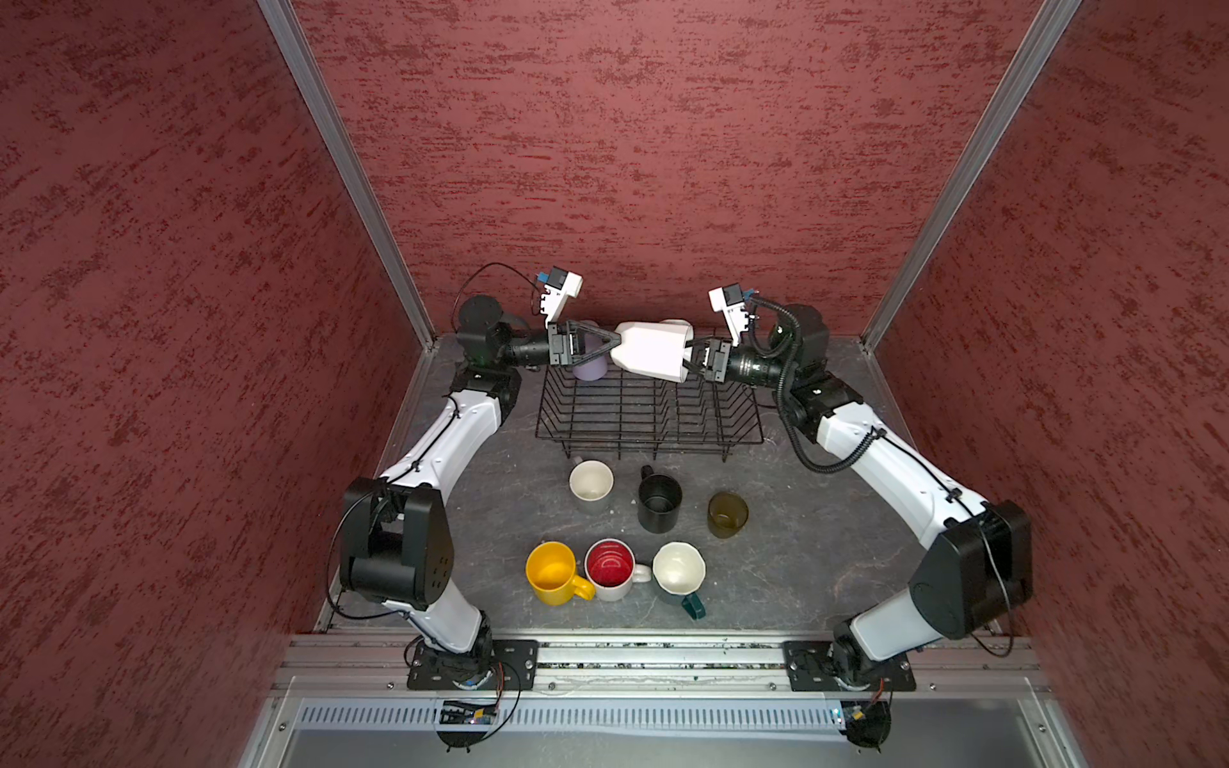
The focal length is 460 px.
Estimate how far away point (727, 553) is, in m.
0.881
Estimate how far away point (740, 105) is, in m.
0.825
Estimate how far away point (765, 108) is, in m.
0.831
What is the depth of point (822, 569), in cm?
86.5
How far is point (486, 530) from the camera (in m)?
0.903
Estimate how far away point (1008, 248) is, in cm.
83.3
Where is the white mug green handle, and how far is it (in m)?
(680, 566), 0.826 m
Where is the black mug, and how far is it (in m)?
(659, 496), 0.909 m
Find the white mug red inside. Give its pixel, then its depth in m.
(611, 566), 0.852 m
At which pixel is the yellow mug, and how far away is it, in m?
(551, 567), 0.838 m
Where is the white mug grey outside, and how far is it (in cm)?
(589, 479), 90.2 cm
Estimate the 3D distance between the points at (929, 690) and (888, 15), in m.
1.071
